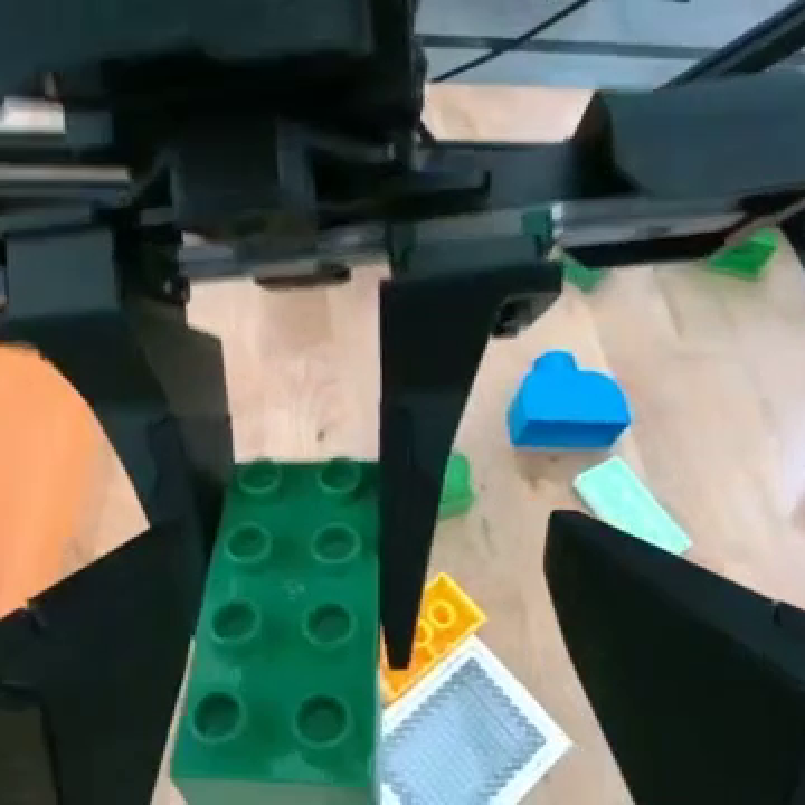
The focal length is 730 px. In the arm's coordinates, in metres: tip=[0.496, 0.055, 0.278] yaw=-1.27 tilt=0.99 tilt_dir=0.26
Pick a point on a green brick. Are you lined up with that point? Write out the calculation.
Green brick: pixel (278, 734)
Going straight down, the gripper lands at: (351, 594)
Offset right in the picture ≈ -0.012 m
Offset up in the picture ≈ -0.023 m
Picture right, in the arm's axes = (cos(yaw), sin(yaw)) = (cos(-1.27), sin(-1.27)) = (0.296, -0.955)
Picture up, in the arm's axes = (-sin(yaw), cos(yaw)) = (0.955, 0.296)
Move = offset right * picture right + offset up * picture up = -0.012 * (0.296, -0.955) + (-0.023) * (0.955, 0.296) = (-0.026, 0.005) m
New position = tip + move = (0.496, 0.055) + (-0.026, 0.005) = (0.470, 0.060) m
Length of the move = sqrt((-0.026)^2 + 0.005^2) = 0.026 m
Lined up (within 0.02 m)? 0.026 >= 0.02, so no
